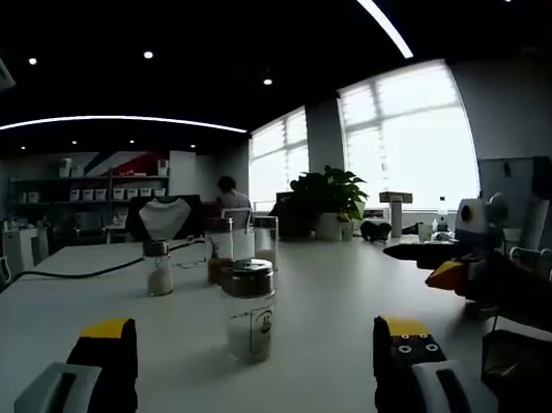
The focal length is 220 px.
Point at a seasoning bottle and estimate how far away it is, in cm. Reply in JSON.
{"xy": [248, 284], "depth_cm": 16.1}
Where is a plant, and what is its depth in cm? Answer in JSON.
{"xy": [330, 190], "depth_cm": 97.8}
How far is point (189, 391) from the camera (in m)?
0.12
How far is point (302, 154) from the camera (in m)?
3.29
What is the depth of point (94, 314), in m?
0.22
